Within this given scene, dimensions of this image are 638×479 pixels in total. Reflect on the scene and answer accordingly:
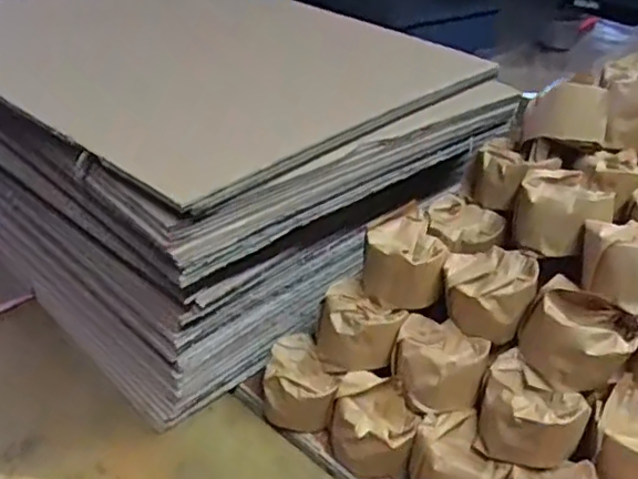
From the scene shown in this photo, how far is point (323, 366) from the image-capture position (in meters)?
0.619

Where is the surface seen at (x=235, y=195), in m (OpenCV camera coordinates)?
(-0.063, -0.033, 0.484)

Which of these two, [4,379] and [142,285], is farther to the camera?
[4,379]

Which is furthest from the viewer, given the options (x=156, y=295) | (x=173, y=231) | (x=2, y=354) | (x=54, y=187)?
(x=2, y=354)

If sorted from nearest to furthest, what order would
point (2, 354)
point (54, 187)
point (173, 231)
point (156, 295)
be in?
point (173, 231) < point (156, 295) < point (54, 187) < point (2, 354)

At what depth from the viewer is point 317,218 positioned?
580 millimetres

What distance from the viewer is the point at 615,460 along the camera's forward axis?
0.523 metres

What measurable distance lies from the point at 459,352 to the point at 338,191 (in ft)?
0.596

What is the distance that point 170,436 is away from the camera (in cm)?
60.7

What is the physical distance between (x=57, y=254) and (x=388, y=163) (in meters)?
0.359

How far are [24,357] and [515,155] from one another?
55.8 centimetres

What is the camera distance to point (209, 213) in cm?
47.5

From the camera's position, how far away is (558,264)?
57.2 cm

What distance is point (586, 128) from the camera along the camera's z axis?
27.97 inches

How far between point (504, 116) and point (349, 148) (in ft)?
0.864

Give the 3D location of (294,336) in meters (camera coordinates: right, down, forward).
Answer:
(-0.025, 0.097, 0.644)

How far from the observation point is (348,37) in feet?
3.006

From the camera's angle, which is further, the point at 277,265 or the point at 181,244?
the point at 277,265

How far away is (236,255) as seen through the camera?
51.3 centimetres

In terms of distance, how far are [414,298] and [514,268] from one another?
9.5 centimetres

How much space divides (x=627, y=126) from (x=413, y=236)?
256 mm

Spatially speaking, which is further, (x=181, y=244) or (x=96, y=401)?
(x=96, y=401)

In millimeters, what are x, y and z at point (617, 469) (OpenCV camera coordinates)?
(243, 187, 523)
